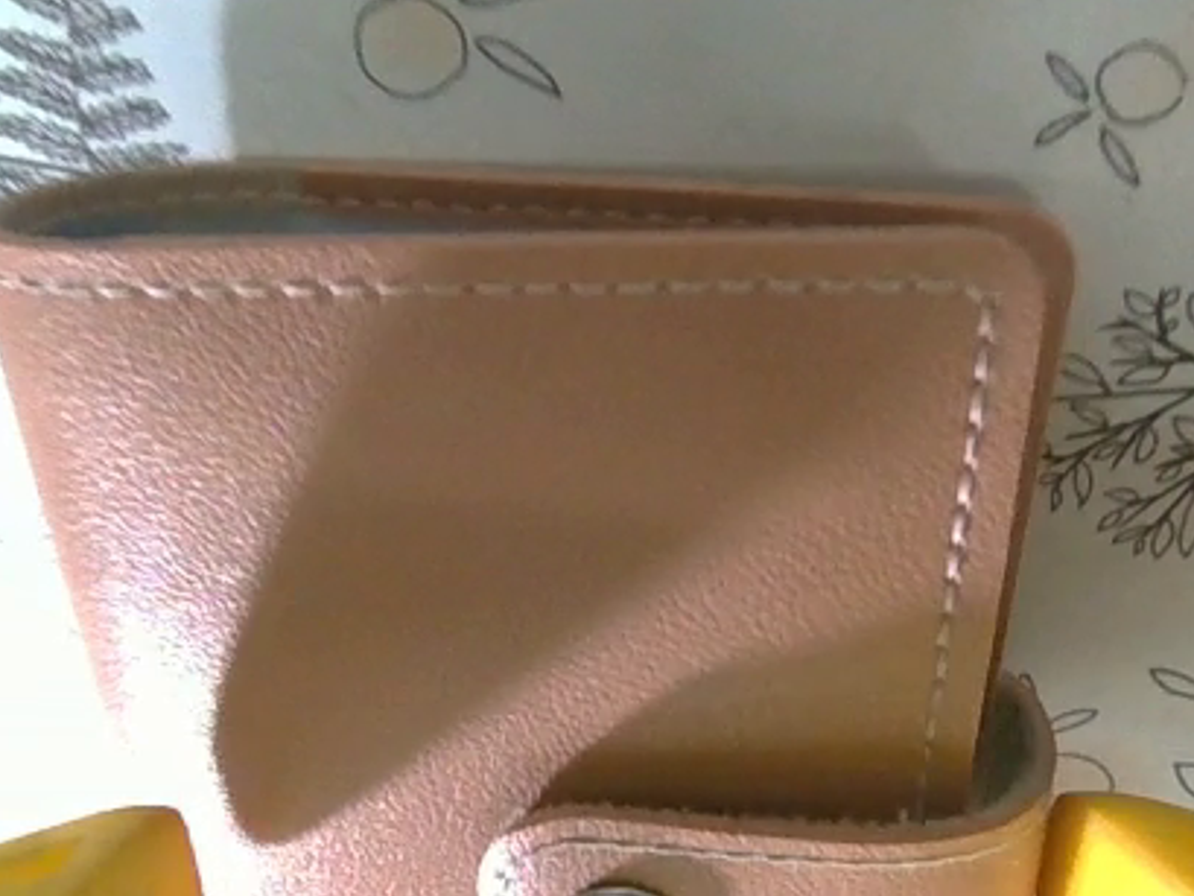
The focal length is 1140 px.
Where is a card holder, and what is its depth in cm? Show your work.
Pixel: (535, 532)
Edge pixels: (89, 643), (996, 643)
Apparent span = 996 - 89 = 907 px
Real span ≈ 6.7 cm
Depth = focal length * real span / apparent span = 1140 * 6.7 / 907 = 8.4 cm
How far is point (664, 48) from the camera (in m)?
0.08
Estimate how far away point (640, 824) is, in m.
0.08
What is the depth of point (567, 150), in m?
0.09
